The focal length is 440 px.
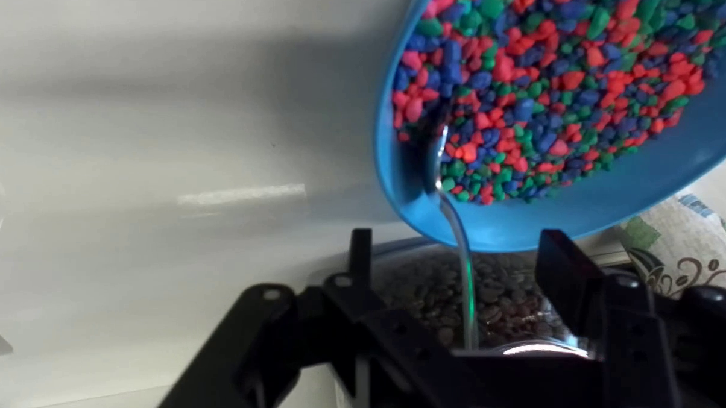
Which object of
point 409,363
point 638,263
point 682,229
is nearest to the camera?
point 409,363

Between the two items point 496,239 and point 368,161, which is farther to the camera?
point 368,161

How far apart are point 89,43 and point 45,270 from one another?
15.3cm

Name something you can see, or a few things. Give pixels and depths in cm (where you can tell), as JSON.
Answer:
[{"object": "coloured pebbles", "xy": [545, 112], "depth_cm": 19.4}, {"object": "metal utensil", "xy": [467, 274]}]

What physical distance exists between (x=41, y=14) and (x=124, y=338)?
9.62 inches

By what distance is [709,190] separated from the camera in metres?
0.341

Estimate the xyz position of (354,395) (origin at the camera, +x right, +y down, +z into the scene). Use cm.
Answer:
(-0.2, 4.6, 10.7)

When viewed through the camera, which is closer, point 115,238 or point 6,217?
point 6,217

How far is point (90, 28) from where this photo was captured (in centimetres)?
16.8

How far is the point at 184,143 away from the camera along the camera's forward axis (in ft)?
0.701

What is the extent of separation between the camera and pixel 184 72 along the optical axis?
188mm

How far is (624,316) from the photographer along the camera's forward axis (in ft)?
0.319

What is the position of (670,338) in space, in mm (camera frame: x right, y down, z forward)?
(78, 34, 111)

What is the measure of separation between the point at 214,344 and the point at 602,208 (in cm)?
20.2

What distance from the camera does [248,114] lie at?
0.209m

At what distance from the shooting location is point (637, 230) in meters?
0.323

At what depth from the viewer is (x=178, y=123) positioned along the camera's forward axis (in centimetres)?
20.5

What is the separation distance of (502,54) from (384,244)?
0.167 meters
